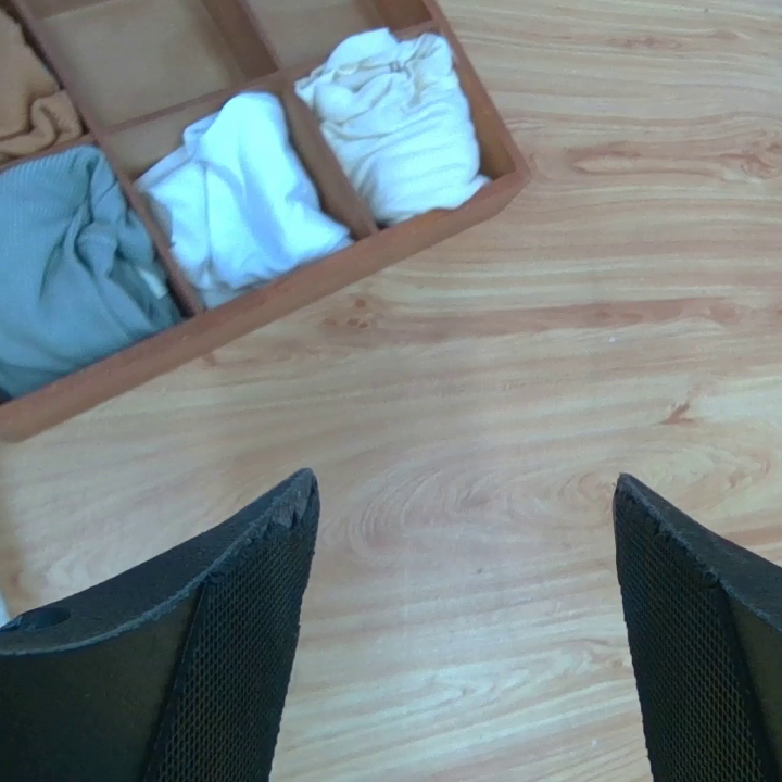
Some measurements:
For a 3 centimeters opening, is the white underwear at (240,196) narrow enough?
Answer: nope
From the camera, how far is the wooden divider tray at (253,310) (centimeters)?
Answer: Maybe 30.0 centimeters.
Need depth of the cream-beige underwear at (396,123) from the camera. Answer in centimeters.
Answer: Its depth is about 32.3 centimeters.
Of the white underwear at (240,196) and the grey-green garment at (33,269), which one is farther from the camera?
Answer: Looks like the white underwear.
